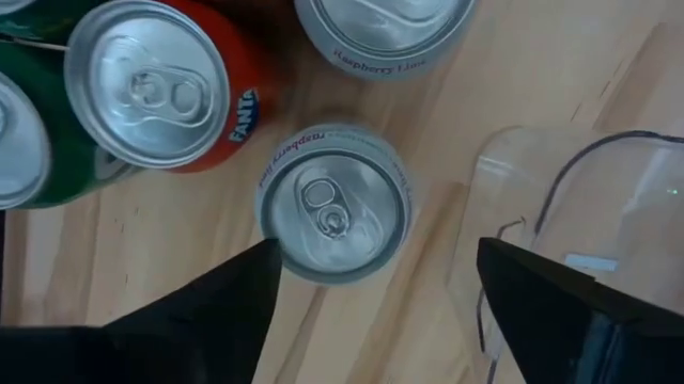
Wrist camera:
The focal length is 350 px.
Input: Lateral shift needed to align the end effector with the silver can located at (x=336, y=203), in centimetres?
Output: 1.3cm to the left, approximately.
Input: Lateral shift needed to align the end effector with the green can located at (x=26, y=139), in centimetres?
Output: 12.1cm to the left, approximately.
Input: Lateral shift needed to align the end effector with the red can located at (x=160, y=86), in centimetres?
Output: 7.1cm to the left, approximately.
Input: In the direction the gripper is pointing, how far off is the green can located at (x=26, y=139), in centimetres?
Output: Around 2.2cm forward.
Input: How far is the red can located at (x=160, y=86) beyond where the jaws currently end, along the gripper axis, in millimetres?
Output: The red can located at (x=160, y=86): 22mm.
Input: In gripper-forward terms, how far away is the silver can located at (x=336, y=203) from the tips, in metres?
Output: About 0.020m.
